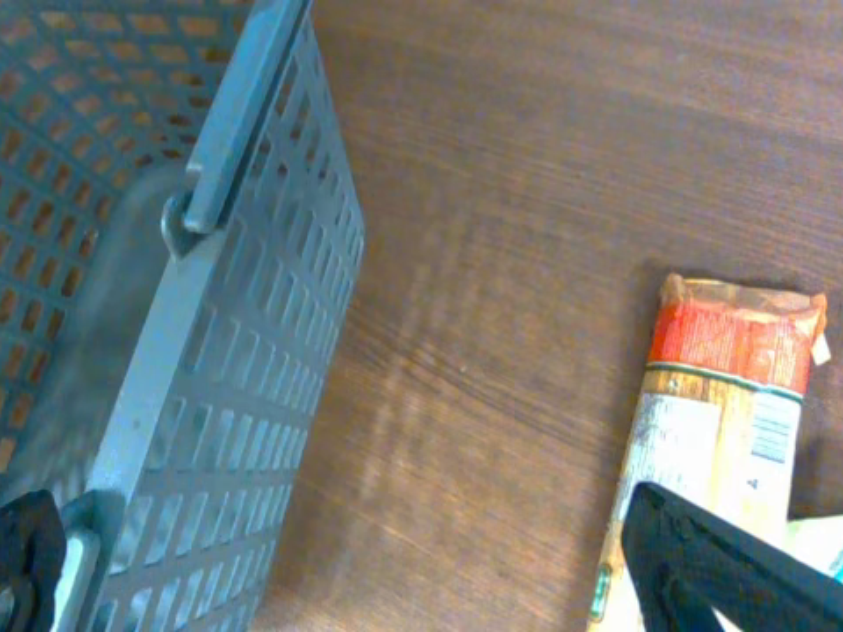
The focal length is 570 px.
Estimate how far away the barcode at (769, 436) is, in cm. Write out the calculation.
True size ≈ 3.7 cm
Opposite edges: (764, 458), (780, 397)
Size in the image = √((780 − 764)² + (458 − 397)²) = 63 px
Depth = focal length × true size ÷ size in the image = 570 × 3.7 ÷ 63 = 33.5 cm
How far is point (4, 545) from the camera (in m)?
0.078
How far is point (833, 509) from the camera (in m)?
0.337
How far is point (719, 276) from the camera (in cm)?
39.0
